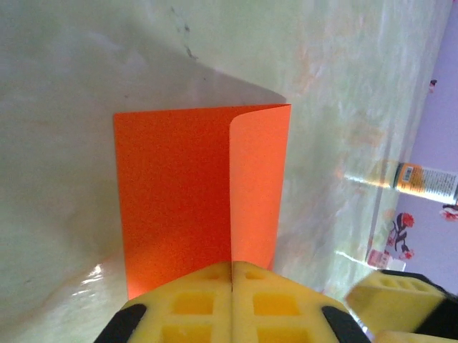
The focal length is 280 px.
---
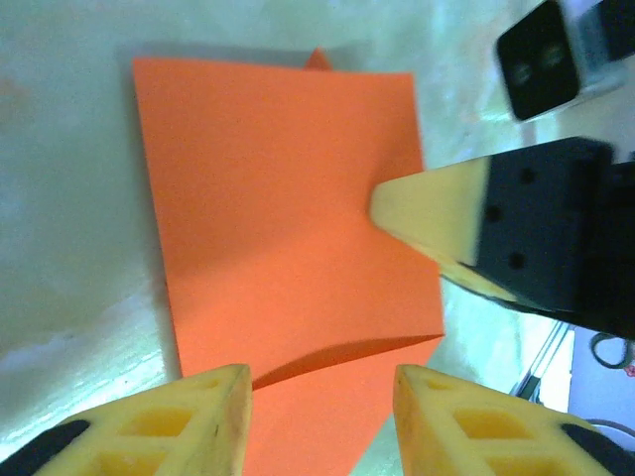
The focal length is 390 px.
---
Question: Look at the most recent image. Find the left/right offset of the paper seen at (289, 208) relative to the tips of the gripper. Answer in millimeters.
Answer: Left 11 mm.

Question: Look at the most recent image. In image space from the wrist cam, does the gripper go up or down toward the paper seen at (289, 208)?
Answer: Up.

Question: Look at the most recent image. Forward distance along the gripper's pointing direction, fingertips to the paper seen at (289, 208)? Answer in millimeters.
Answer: 48 mm.

